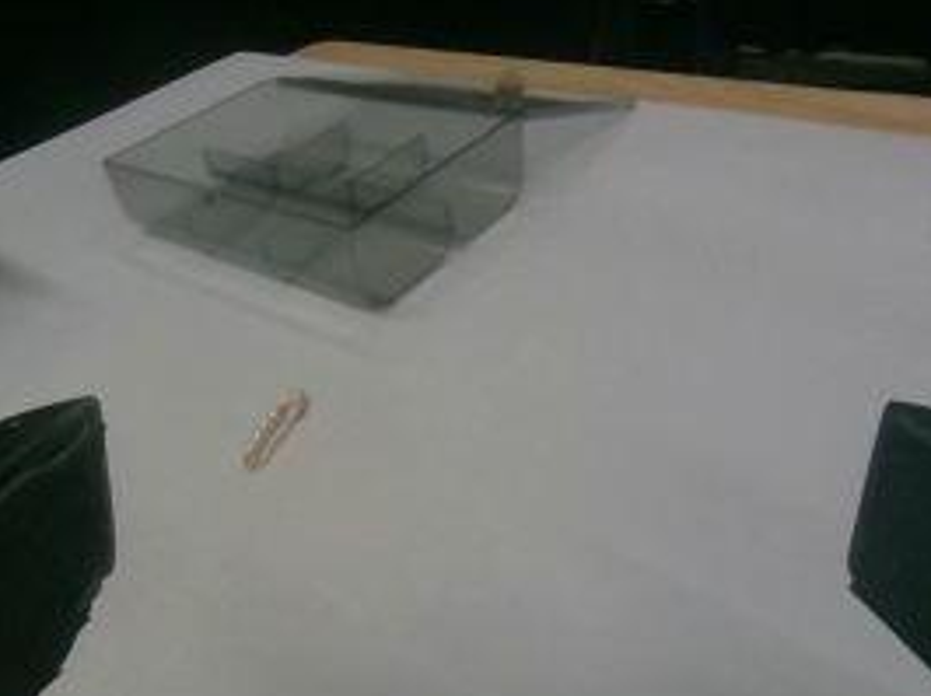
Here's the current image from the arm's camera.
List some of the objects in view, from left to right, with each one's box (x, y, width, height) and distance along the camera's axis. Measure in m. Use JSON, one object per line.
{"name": "transparent gray plastic box", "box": [105, 77, 417, 231], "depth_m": 0.386}
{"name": "copper paper clip", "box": [245, 392, 63, 77], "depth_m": 0.280}

